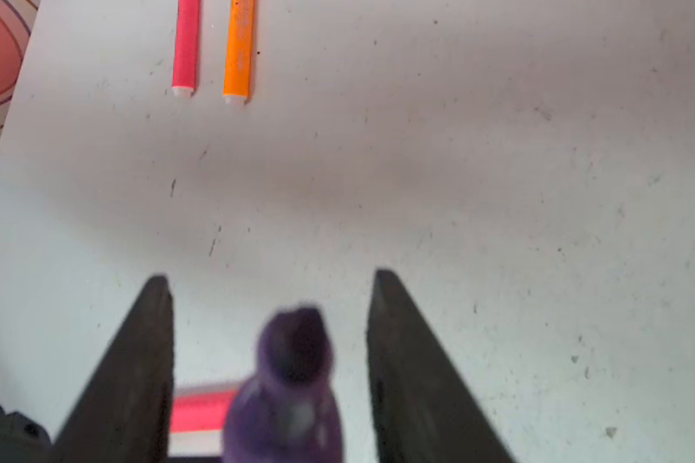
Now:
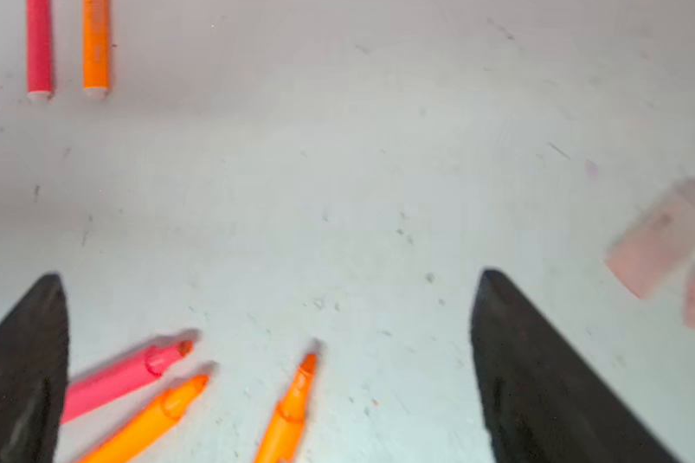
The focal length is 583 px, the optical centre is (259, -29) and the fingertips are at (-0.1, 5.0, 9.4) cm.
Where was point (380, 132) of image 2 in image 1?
[557, 224]
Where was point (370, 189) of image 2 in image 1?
[538, 292]
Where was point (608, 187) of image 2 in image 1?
out of view
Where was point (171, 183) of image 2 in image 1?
[303, 215]
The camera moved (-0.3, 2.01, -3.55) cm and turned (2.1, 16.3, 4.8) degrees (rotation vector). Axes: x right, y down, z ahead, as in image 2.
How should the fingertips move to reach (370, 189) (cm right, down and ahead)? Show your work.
In image 1: (538, 292)
Lens distortion: small
Corrected for the turn = (538, 292) rotated by (-2.1, -16.3, -4.8) degrees = (382, 273)
Disparity in y = 273 - 189 = 84 px
Pixels from centre = 273 - (-29) = 302 px
Depth = (focal length * move down - pixels from centre * move ahead) / disparity = (583 * 2.01 - 302 * (-3.55)) / 84 = (1171.83 - (-1072.1)) / 84 = 2243.93 / 84 = 26.7 cm
Right of the camera ≈ 5.1 cm
Down from the camera ≈ 9.4 cm
Offset = (right, down, depth) - fingertips = (5.1, 9.4, 26.7) - (-0.1, 5.0, 9.4) = (5.2, 4.4, 17.3) cm
Is that point where the fingertips would close? no
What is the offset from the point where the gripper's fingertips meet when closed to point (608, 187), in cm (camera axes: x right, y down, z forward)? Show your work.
In image 1: out of view, so can't triangulate
Depth by eye ≈ 22.7 cm
Right of the camera ≈ 13.7 cm
Down from the camera ≈ 7.9 cm
Offset = (right, down, depth) - fingertips = (13.7, 7.9, 22.7) - (-0.1, 5.0, 9.4) = (13.8, 2.9, 13.3) cm
Is that point where the fingertips would close? no
